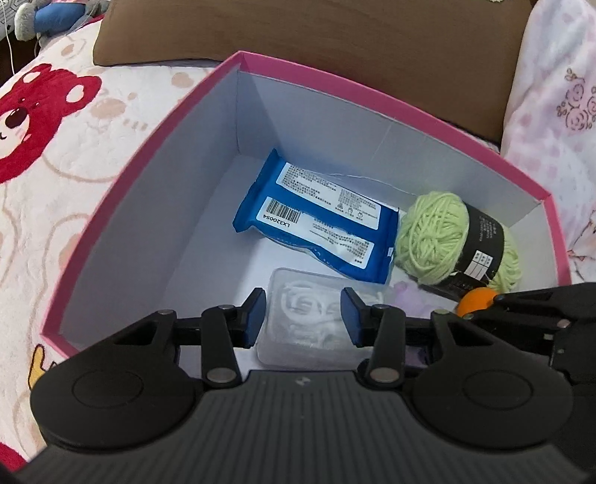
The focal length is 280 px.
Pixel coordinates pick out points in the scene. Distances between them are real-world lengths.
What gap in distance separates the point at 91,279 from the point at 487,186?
0.27 meters

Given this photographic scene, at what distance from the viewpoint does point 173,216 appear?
0.538 feet

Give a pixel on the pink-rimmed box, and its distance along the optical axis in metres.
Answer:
[148,149], 0.116 metres

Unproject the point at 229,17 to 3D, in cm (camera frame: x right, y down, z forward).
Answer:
(-8.1, -24.1, 24.0)

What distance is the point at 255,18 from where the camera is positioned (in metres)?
0.24

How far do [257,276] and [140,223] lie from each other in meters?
0.10

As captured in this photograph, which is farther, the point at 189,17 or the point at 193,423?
the point at 189,17

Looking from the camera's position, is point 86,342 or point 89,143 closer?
point 86,342

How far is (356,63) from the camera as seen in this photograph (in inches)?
10.82

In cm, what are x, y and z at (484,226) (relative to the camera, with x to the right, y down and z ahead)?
(13.8, -0.2, 17.7)

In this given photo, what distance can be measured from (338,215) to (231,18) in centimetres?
25.4

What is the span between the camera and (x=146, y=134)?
240 millimetres

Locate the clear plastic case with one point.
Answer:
[309, 319]

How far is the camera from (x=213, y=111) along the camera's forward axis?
0.541ft

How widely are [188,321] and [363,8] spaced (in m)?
0.32

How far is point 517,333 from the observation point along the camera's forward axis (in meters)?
0.11

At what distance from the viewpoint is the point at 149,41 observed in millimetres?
253

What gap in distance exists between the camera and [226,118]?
0.19 metres

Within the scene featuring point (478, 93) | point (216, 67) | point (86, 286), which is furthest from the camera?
point (478, 93)
